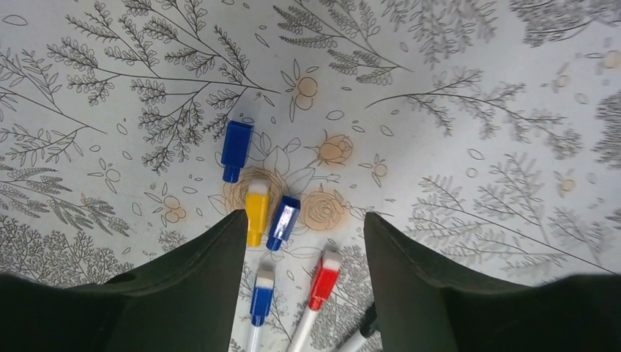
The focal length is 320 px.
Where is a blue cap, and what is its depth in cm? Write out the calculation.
Pixel: (288, 212)
Opposite edges: (272, 250), (293, 198)
Apparent size = sqrt((293 - 272)^2 + (250 - 198)^2) = 56 px
Physical size ≈ 3.4 cm
Distance = focal length * physical size / apparent size = 320 * 3.4 / 56 = 19.4 cm
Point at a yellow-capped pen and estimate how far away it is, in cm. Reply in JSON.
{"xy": [257, 198], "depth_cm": 17.9}
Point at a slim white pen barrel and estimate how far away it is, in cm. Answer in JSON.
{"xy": [302, 331], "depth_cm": 21.7}
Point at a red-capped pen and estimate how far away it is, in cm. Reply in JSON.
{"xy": [326, 275], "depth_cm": 19.5}
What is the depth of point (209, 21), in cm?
15.9
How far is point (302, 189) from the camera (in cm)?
19.0
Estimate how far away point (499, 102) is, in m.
0.174
